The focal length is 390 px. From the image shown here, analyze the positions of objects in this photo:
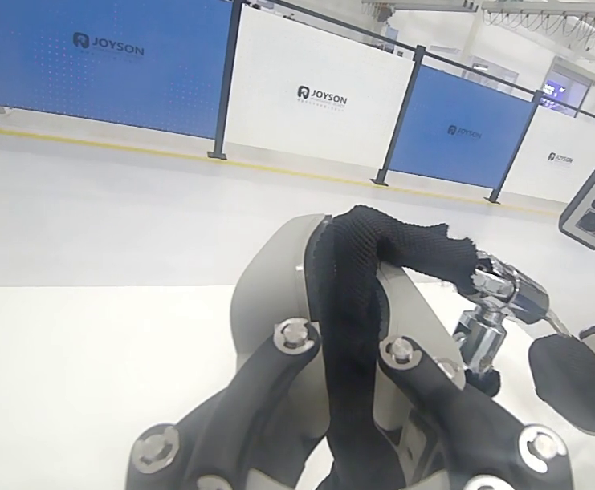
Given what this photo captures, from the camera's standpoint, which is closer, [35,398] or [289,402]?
[289,402]

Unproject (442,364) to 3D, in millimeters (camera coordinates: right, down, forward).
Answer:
(36, 30, 90)

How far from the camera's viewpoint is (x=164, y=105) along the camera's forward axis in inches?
116.25

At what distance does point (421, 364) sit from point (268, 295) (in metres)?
0.05

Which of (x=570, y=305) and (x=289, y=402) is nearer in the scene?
(x=289, y=402)

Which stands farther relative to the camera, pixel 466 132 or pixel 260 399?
pixel 466 132

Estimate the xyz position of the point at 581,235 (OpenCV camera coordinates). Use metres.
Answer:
(0.207, -0.008, 0.253)

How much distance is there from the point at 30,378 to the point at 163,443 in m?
0.39

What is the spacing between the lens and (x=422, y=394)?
0.261 feet

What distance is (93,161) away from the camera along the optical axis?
2.60 meters

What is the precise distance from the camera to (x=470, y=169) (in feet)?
11.76

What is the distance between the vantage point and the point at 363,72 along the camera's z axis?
3.02 meters

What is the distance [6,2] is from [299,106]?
1.91 metres

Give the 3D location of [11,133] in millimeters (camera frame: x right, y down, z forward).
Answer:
(-1859, -726, 2704)

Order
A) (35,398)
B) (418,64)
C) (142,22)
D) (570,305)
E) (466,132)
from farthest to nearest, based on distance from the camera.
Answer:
1. (466,132)
2. (418,64)
3. (142,22)
4. (570,305)
5. (35,398)

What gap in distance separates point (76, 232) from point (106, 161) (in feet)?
3.08

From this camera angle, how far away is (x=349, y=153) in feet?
11.16

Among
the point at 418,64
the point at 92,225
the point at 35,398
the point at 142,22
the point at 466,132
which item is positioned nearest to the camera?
the point at 35,398

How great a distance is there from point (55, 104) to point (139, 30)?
0.78m

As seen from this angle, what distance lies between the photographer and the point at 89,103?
2.86 meters

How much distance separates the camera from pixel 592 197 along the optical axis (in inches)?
9.51

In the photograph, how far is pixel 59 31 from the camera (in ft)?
8.44

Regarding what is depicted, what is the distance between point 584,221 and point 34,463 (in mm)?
455
